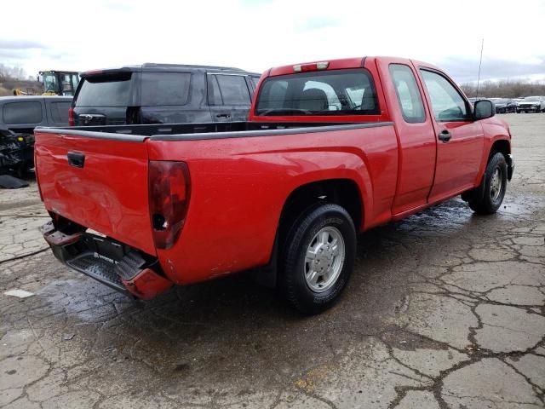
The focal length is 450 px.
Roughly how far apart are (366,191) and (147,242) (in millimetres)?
1698

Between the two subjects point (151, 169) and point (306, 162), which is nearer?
point (151, 169)

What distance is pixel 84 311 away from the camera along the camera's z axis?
3418 mm

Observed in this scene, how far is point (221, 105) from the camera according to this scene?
24.6 feet

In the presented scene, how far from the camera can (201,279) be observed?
100 inches

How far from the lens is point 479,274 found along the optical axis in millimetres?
3879

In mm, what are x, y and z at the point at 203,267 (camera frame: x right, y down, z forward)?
(-382, 344, 2488)

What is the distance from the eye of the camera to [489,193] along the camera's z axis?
550 centimetres

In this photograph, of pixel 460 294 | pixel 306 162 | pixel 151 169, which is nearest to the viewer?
pixel 151 169

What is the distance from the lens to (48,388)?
8.24 ft

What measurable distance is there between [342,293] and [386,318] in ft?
1.47

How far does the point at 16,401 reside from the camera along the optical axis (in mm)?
2416

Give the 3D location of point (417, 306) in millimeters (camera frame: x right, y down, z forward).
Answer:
(1071, 751, 3340)

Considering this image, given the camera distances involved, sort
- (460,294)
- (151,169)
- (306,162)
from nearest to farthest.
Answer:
(151,169) < (306,162) < (460,294)

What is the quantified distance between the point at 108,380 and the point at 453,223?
430 cm

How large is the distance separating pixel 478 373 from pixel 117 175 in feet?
7.47

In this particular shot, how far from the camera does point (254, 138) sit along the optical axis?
8.43ft

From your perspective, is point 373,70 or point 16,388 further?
point 373,70

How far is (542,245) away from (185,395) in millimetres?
3863

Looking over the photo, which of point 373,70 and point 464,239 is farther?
point 464,239

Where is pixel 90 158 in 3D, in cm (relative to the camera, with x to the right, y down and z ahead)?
(-106, -27, 265)

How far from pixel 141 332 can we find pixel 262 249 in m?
1.10

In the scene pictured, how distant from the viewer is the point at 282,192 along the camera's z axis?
2.71 m
